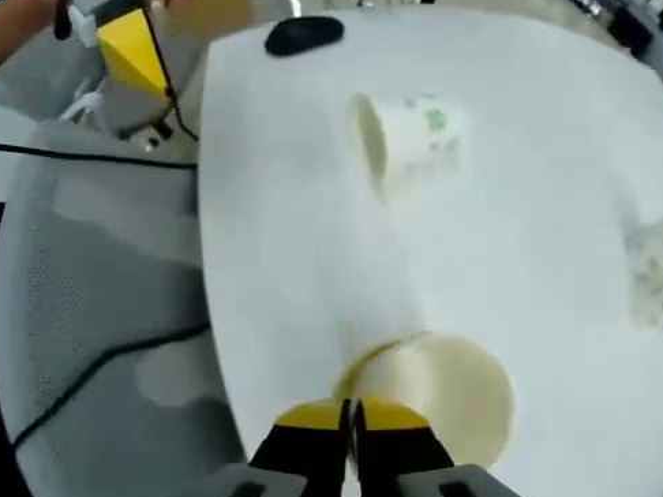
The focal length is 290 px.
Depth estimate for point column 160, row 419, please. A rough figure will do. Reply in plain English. Looks like 18 cm.
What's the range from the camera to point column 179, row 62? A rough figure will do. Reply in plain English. That's 80 cm.
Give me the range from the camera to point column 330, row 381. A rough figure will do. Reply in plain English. Approximately 20 cm.
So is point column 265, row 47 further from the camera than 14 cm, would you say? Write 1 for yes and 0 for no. 1
